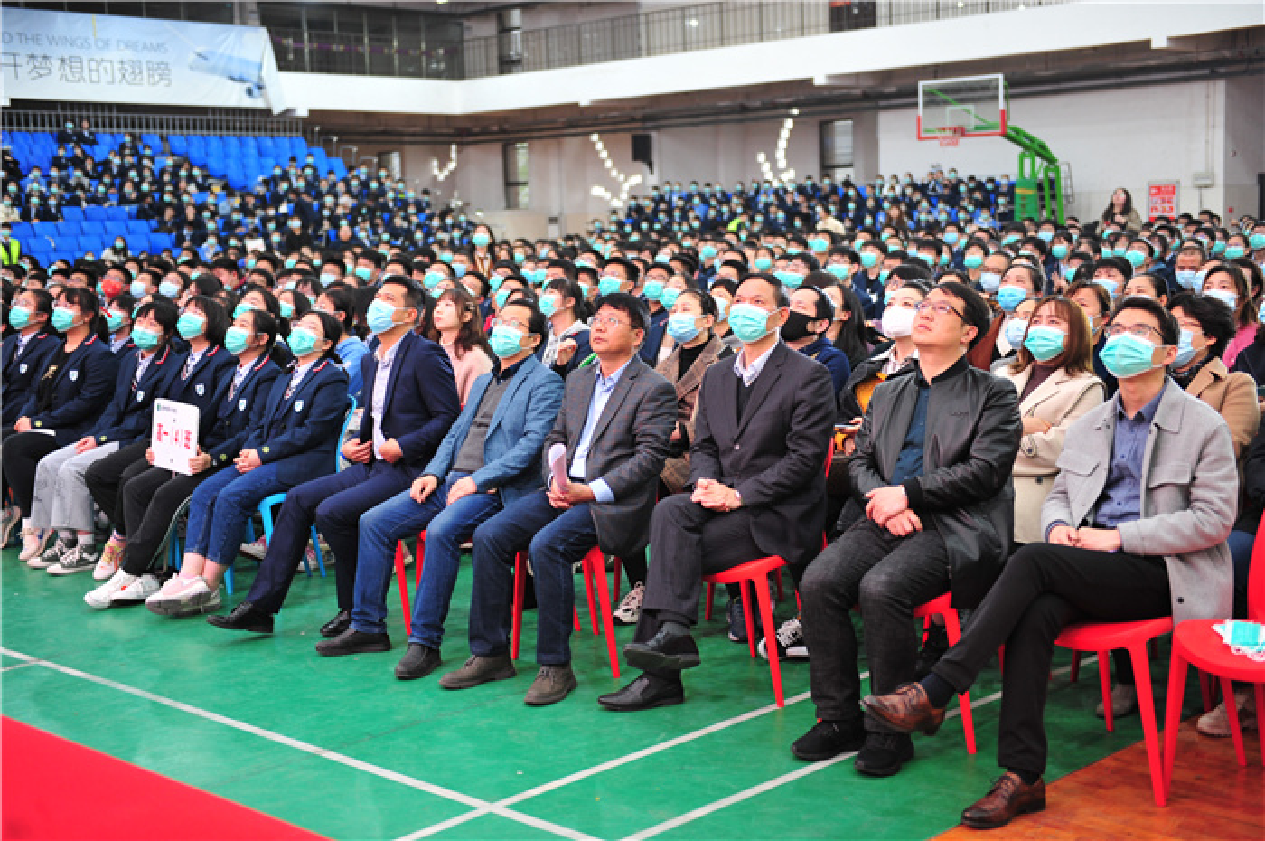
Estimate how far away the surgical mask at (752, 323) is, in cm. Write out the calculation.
Edge pixels: (728, 313), (770, 313)
True size ~ 13.3 cm
Size in pixels = 770 - 728 = 42 px
Focal length ~ 1680 px
Distance from the camera = focal length * true size / size in pixels = 1680 * 13.3 / 42 = 532.0 cm
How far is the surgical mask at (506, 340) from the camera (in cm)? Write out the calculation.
Edge pixels: (488, 340), (521, 340)
True size ~ 11.9 cm
Size in pixels = 521 - 488 = 33 px
Distance from the camera = focal length * true size / size in pixels = 1680 * 11.9 / 33 = 605.8 cm
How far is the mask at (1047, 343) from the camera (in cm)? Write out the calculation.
Edge pixels: (1023, 342), (1064, 342)
True size ~ 14.0 cm
Size in pixels = 1064 - 1023 = 41 px
Distance from the camera = focal length * true size / size in pixels = 1680 * 14.0 / 41 = 573.7 cm
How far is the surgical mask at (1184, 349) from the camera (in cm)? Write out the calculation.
Edge pixels: (1186, 329), (1173, 369)
True size ~ 13.3 cm
Size in pixels = sqrt((1186 - 1173)**2 + (369 - 329)**2) = 42 px
Distance from the camera = focal length * true size / size in pixels = 1680 * 13.3 / 42 = 532.0 cm
